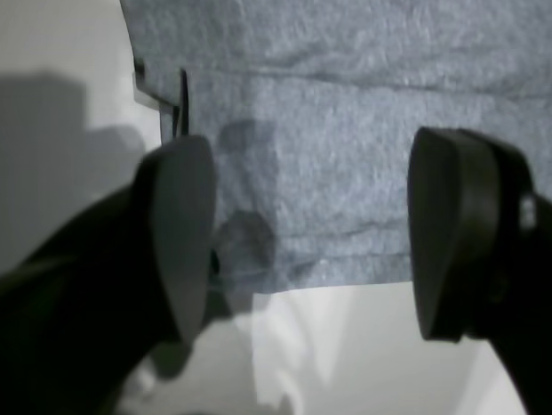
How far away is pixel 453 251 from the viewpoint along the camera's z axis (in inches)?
3.16

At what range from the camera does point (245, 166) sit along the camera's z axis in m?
0.225

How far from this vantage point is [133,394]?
0.733ft

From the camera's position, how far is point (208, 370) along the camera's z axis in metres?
0.230

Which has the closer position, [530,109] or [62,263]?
[62,263]

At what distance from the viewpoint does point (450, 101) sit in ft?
0.818

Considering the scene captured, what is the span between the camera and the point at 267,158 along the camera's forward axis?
0.227 metres

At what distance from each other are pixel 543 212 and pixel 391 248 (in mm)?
168

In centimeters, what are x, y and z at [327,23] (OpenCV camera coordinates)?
(2.6, -9.1, 23.7)

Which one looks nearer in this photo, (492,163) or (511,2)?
(492,163)

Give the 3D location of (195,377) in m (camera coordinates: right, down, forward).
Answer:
(-0.036, 0.078, 0.229)

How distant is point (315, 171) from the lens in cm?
23.3

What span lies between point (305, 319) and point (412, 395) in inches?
2.90

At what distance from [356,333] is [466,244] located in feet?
0.575

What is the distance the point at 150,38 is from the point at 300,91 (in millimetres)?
70

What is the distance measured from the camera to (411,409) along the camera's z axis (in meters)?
0.250

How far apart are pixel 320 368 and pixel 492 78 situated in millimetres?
180

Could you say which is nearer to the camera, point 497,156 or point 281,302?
point 497,156

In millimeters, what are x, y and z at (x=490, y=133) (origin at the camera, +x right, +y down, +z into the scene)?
(119, -41, 257)

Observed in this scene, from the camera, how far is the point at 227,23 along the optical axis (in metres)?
0.225

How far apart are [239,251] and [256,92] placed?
74 millimetres
